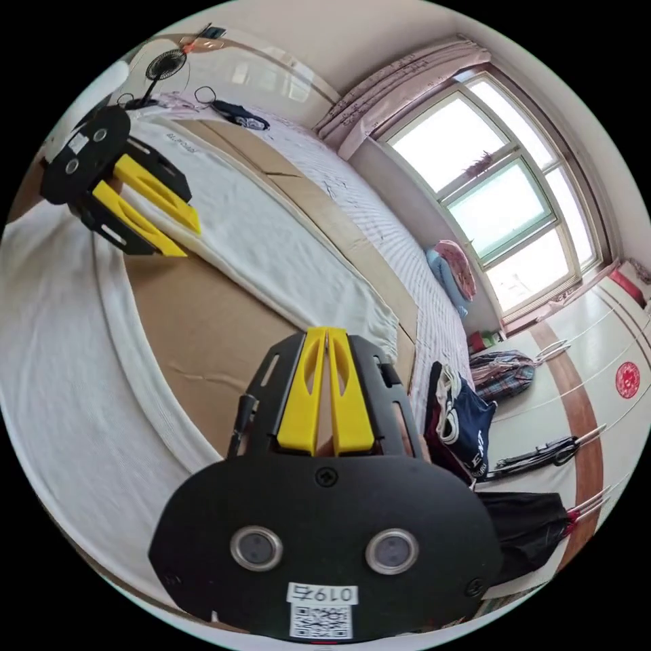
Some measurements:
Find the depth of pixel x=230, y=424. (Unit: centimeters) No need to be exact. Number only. 22
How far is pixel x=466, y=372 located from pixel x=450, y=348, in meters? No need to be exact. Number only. 0.39
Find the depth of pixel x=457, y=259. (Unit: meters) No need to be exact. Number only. 1.84
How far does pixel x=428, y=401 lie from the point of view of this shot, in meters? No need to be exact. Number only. 0.63
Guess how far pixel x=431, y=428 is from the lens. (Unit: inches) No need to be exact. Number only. 20
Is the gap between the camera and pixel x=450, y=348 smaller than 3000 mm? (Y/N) Y.
